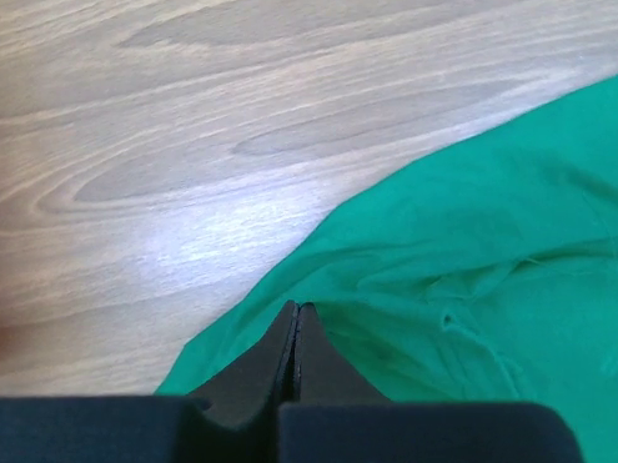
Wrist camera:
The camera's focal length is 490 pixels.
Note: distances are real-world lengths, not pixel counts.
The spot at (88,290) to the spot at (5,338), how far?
6.0 cm

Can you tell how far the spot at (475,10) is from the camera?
25.7 cm

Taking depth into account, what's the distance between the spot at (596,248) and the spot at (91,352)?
28.0 cm

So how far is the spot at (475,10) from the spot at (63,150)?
23.8 cm

